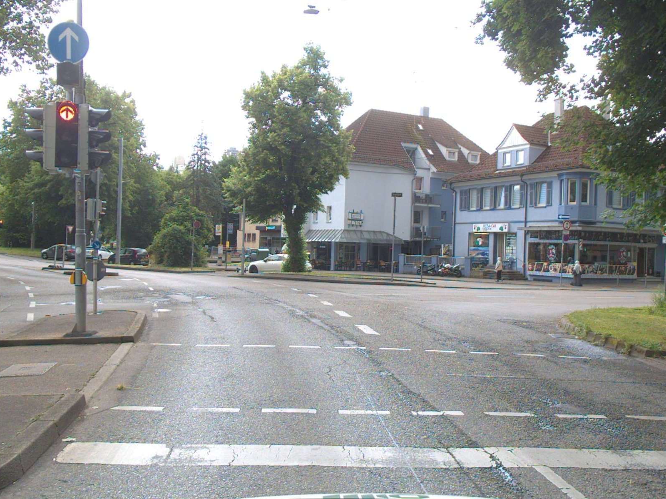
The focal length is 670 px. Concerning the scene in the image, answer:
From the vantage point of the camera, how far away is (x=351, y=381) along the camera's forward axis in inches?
304

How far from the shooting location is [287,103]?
34300 millimetres

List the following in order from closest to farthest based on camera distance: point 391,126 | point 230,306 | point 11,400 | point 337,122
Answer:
1. point 11,400
2. point 230,306
3. point 337,122
4. point 391,126

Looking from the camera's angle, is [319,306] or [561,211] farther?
[561,211]

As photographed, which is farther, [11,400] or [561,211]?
[561,211]

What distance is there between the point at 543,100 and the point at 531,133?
3223 centimetres

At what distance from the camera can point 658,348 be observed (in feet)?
34.4

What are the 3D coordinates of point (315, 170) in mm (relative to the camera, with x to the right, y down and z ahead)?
(-996, -4366, 39058)

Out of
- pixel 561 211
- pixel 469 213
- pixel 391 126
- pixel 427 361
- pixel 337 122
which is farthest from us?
pixel 391 126

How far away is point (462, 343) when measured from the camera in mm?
11284

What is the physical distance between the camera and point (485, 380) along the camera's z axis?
8000mm

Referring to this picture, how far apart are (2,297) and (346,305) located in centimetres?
979

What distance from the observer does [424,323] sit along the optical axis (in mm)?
14494

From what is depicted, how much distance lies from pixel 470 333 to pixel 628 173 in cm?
558

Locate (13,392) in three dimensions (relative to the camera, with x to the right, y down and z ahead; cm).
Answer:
(-315, 135, 667)

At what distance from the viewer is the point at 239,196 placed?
39121 millimetres

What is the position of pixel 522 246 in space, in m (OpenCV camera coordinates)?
(13.55, -0.20, 47.85)

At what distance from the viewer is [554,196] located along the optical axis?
45.2m

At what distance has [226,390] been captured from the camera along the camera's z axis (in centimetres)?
719

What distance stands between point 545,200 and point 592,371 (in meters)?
39.1

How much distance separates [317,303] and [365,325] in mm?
5051

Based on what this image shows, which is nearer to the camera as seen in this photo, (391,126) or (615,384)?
(615,384)

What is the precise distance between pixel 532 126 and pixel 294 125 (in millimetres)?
26977
